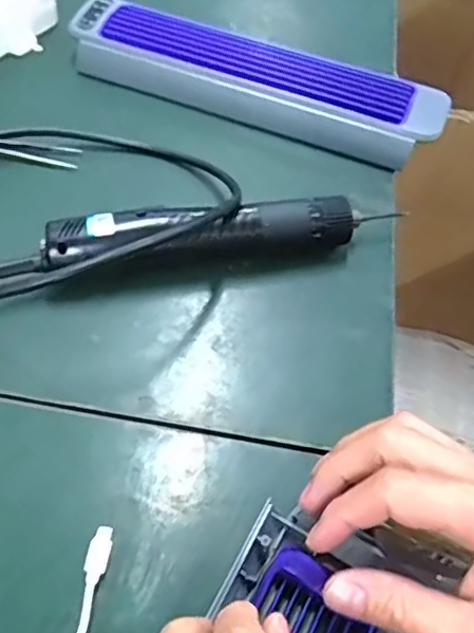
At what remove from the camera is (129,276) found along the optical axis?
393 millimetres

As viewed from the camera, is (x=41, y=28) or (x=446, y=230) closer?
(x=41, y=28)

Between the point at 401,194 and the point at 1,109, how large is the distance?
667 millimetres

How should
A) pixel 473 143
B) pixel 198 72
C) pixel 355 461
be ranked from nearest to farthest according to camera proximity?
pixel 355 461 < pixel 198 72 < pixel 473 143

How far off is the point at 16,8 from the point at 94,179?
6.90 inches

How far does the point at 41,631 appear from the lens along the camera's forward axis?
0.29 m

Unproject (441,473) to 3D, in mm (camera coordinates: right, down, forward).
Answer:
(89, 68, 277)

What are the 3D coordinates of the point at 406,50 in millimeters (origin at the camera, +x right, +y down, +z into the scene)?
(391, -617, 1468)

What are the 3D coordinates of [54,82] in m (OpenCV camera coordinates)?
(-0.152, -0.194, 0.508)

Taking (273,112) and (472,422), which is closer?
(273,112)

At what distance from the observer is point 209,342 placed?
0.38m

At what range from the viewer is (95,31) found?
1.615 ft

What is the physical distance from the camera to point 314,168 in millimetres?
496

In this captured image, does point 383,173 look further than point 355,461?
Yes

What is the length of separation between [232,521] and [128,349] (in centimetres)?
12.3

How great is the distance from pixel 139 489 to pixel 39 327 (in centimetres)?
11.8

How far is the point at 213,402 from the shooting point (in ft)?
1.20

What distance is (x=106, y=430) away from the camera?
0.35 metres

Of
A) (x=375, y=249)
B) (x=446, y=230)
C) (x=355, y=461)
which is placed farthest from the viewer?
(x=446, y=230)

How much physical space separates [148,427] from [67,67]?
12.89 inches

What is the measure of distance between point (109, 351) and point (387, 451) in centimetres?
18.1

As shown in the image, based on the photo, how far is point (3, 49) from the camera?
0.50m

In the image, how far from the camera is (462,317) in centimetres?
119.8
